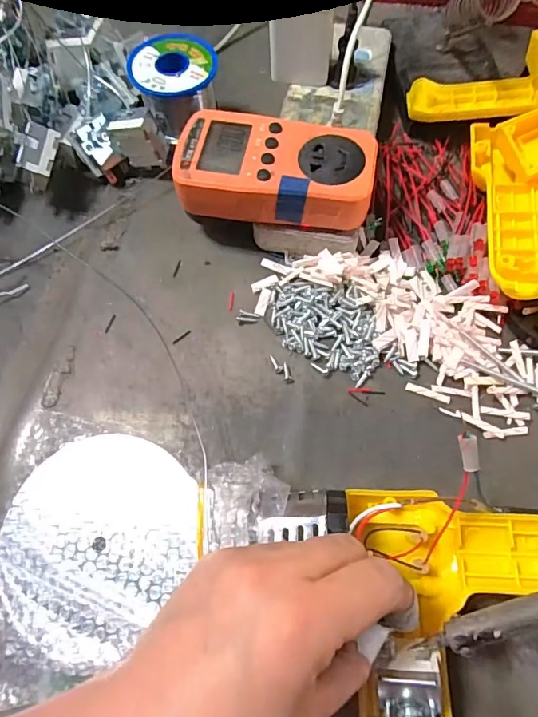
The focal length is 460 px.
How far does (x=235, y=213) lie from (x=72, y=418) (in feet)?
0.55

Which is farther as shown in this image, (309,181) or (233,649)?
(309,181)

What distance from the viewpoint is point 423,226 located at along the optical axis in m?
0.34

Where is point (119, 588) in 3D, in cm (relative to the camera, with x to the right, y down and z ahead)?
(-7.8, 11.9, 23.7)

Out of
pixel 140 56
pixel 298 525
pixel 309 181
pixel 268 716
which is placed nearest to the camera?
pixel 268 716

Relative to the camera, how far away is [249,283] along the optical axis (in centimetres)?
33.0

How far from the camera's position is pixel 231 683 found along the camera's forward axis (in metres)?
0.14

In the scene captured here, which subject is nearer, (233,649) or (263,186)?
(233,649)

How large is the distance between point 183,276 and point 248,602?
0.777 ft

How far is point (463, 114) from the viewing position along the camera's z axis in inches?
14.17

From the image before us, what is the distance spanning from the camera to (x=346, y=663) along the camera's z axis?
18.0cm

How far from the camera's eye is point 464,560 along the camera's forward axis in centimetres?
24.1

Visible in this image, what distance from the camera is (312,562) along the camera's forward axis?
0.17 metres

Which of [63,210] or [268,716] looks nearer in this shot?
[268,716]

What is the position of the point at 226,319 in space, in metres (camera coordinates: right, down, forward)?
(-0.030, -0.027, 0.322)

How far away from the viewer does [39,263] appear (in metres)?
0.34

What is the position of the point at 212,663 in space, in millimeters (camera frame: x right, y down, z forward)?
(-18, 99, 149)

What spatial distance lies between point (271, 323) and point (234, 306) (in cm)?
3.1

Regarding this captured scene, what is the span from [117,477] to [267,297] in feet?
0.50

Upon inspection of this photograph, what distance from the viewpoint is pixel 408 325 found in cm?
30.4

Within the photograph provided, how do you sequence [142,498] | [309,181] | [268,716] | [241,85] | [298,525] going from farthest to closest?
[241,85] > [309,181] > [142,498] > [298,525] > [268,716]

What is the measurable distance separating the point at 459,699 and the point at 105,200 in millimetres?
400

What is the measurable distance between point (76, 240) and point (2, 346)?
0.10 m
